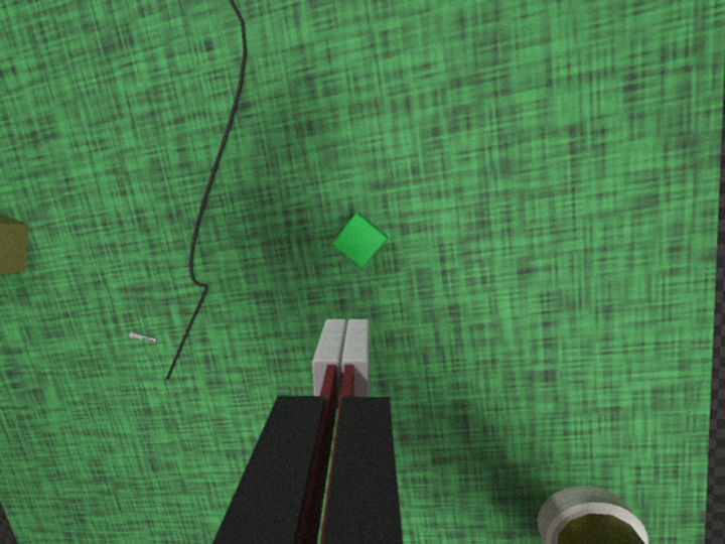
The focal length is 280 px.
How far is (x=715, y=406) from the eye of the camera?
0.830 metres

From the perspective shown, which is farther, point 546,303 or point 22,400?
point 22,400

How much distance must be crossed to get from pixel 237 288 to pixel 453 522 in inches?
13.50

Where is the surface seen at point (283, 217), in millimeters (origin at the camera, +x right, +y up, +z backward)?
(-76, 53, -269)

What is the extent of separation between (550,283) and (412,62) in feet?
0.736

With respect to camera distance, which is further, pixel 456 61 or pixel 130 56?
pixel 130 56

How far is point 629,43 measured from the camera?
0.214 m

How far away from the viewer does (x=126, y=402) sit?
0.329 m

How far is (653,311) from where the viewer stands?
24.5cm

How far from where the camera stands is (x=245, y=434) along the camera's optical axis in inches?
12.49

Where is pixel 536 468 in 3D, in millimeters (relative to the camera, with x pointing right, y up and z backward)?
(176, -199, -283)

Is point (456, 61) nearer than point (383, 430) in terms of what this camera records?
No

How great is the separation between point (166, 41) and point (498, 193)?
0.327 m

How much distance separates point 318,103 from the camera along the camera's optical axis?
0.812 feet

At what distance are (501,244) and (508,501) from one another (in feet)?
0.884

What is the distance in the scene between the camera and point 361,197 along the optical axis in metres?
0.257

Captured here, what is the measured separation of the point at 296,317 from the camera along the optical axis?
0.285 meters
